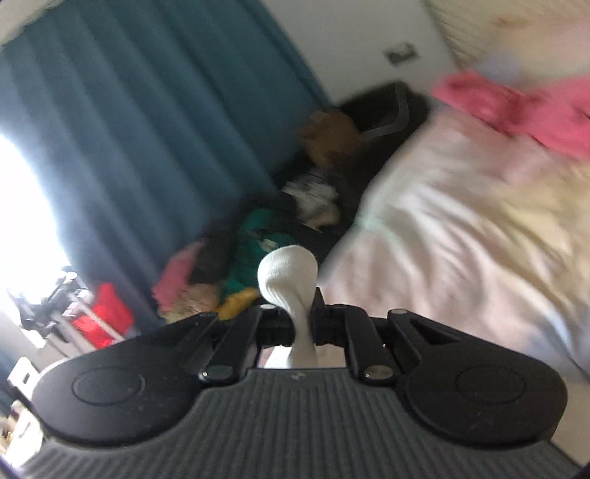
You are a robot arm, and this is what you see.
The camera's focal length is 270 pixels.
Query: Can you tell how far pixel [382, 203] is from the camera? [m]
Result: 0.525
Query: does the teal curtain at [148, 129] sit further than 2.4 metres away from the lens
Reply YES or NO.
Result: NO
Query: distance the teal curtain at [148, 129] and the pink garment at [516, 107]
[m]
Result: 1.467
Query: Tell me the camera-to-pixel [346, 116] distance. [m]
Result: 1.291
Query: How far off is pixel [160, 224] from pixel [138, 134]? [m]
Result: 0.471
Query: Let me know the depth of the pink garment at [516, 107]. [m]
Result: 0.442
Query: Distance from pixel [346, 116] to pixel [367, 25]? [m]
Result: 0.507
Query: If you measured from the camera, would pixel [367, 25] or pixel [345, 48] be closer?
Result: pixel [367, 25]
